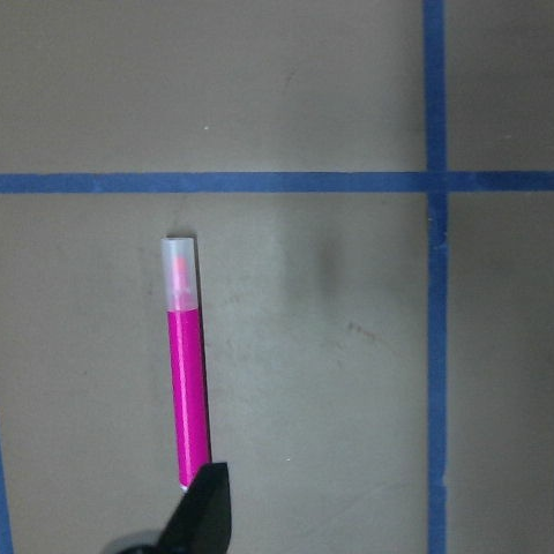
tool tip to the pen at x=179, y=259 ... 6.2 inches
